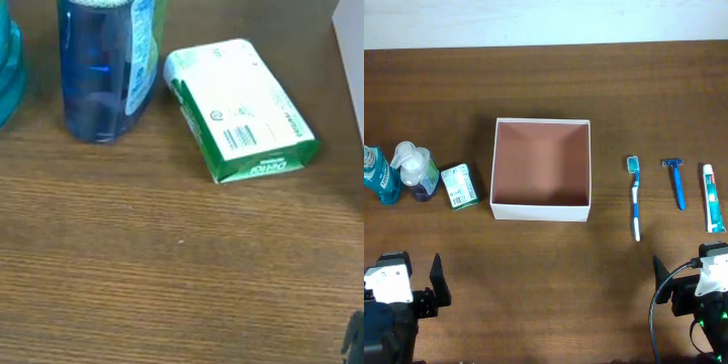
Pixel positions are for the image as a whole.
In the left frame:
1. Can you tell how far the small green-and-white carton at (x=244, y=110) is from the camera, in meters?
Approx. 0.268 m
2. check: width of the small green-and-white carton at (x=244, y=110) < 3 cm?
No
